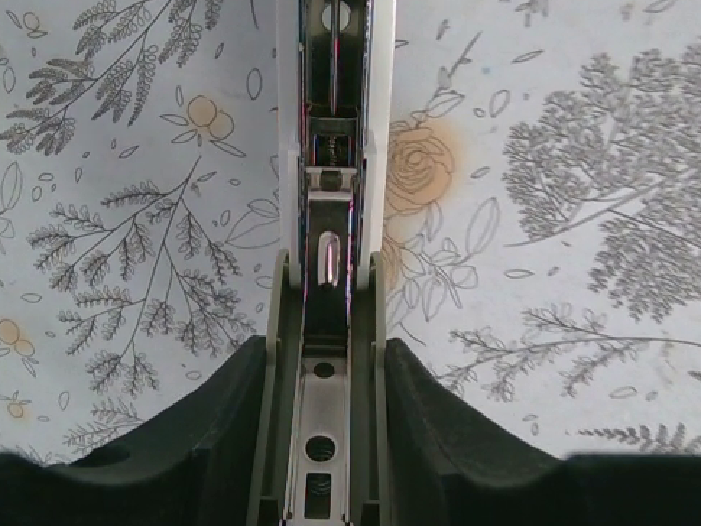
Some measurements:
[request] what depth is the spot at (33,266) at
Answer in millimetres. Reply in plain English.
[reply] The estimated depth of the spot at (33,266) from the camera is 228 mm.
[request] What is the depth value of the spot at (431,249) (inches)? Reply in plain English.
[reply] The spot at (431,249) is at a depth of 7.7 in.
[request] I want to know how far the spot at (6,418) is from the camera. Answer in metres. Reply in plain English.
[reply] Along the camera's viewing axis, the spot at (6,418) is 0.261 m out.
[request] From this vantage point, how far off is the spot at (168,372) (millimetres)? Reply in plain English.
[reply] The estimated depth of the spot at (168,372) from the camera is 234 mm.
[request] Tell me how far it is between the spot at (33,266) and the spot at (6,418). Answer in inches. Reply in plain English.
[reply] The spot at (33,266) and the spot at (6,418) sit about 3.4 in from each other.
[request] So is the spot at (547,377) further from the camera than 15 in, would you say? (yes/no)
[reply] no
